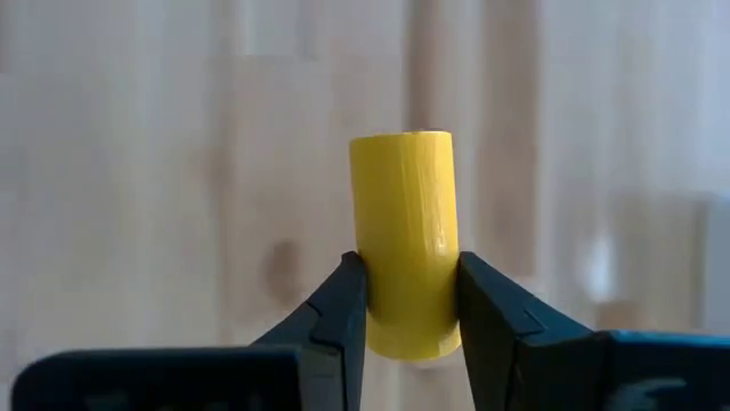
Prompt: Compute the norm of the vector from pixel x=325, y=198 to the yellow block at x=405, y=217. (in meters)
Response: Roughly 0.109 meters.

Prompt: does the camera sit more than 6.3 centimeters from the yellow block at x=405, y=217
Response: Yes

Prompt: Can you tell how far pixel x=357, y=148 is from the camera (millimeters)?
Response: Estimated at 95 millimeters.

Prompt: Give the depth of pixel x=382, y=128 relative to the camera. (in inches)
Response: It's 7.9 inches away.

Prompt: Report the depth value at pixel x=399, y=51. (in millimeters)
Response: Roughly 203 millimeters from the viewpoint.

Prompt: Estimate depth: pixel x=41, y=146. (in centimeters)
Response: 16.1 centimeters, roughly.

